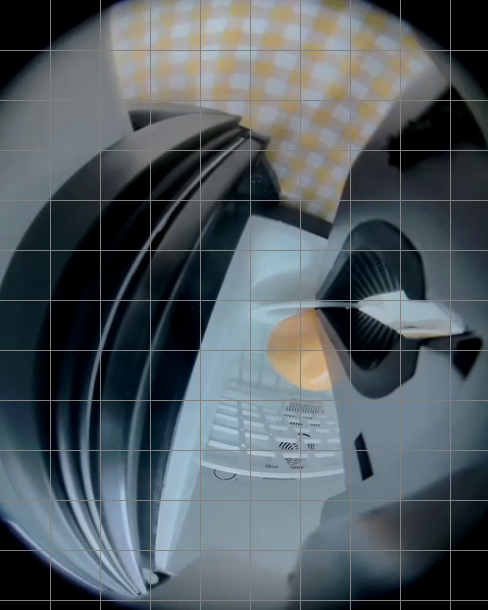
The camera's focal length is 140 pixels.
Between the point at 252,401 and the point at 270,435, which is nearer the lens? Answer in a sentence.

That would be the point at 270,435.

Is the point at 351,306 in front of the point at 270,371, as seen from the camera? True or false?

True.

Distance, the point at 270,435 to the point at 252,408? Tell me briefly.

Straight line: 0.071 m.

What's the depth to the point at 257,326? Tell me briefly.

0.267 m from the camera.

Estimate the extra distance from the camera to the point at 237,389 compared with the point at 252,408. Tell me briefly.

By about 0.036 m.

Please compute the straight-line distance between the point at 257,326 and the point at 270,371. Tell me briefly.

Just about 0.087 m.

